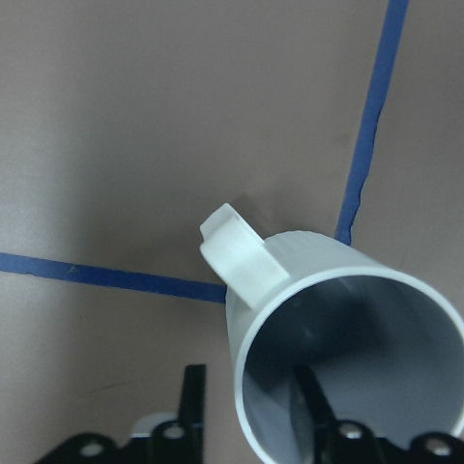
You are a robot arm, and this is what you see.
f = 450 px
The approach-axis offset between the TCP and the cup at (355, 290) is 8.6 centimeters.
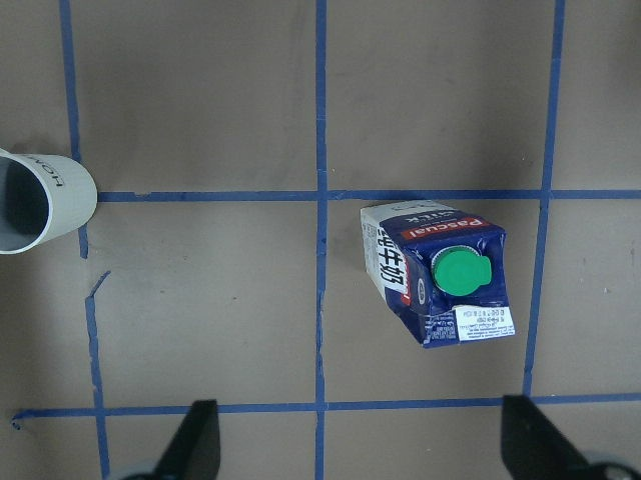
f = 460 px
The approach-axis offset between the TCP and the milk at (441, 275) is 14.5 centimeters.
